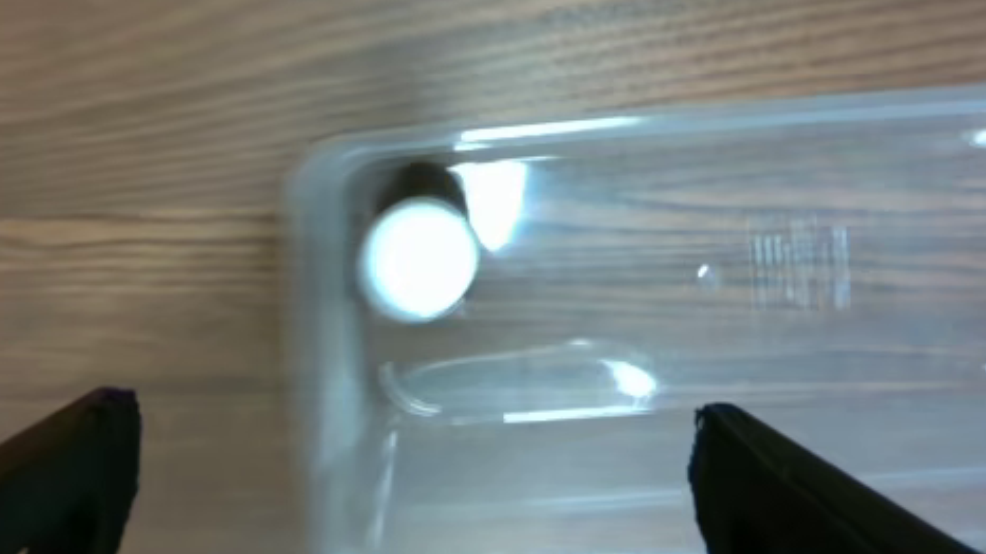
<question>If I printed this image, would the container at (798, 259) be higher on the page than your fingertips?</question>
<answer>Yes.</answer>
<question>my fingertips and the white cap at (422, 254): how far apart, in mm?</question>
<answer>It measures 85 mm.</answer>
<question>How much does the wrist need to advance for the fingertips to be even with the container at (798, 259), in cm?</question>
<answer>Around 18 cm forward.</answer>
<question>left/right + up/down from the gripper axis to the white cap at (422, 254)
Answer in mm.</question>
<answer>It's 3 mm right and 22 mm down in the gripper's frame.</answer>
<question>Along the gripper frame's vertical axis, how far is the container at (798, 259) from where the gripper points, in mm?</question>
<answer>Move the gripper 85 mm down.</answer>
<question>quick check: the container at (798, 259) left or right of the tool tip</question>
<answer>My answer: right.</answer>
